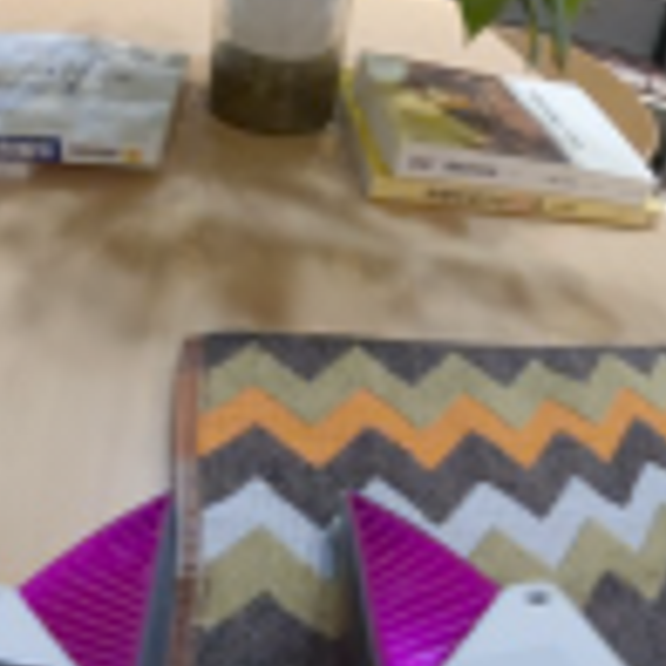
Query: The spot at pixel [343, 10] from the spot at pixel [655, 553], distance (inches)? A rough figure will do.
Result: approximately 14 in
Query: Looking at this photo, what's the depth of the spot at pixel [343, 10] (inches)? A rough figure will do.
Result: approximately 14 in
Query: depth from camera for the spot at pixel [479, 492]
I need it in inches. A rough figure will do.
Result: approximately 8 in
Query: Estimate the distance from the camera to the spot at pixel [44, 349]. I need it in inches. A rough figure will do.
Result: approximately 9 in
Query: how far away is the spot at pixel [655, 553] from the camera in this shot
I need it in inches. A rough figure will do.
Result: approximately 8 in
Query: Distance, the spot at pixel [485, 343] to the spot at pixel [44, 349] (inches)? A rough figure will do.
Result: approximately 8 in
